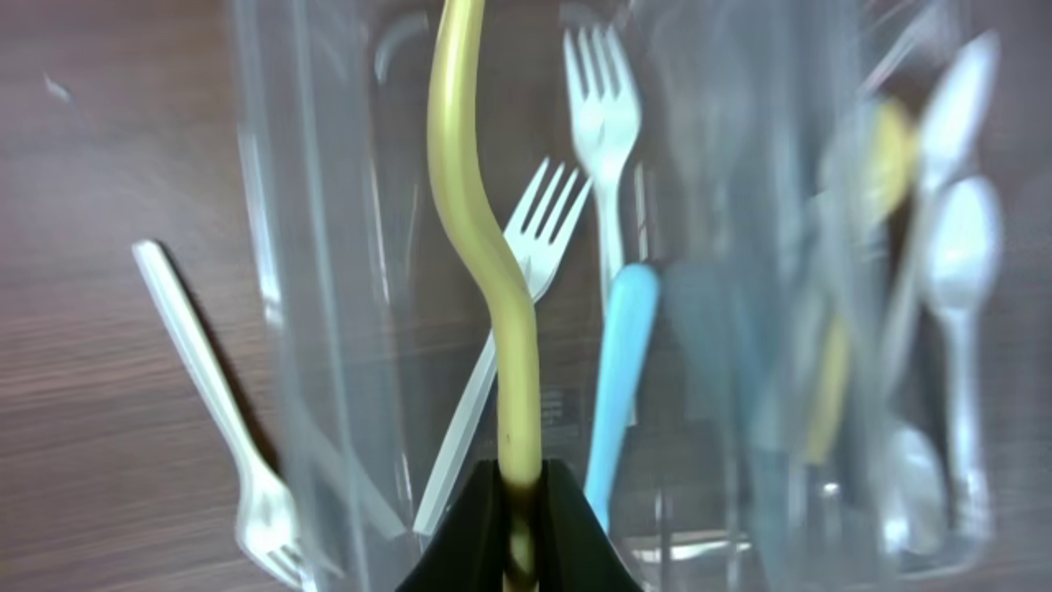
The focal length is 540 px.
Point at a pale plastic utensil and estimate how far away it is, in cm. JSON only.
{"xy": [962, 260], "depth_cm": 26.2}
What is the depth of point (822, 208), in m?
0.252
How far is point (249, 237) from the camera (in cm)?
23.6
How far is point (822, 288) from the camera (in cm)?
25.5
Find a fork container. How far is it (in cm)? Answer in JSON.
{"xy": [740, 518], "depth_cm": 26.0}
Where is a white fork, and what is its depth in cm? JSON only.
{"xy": [538, 239], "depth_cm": 24.3}
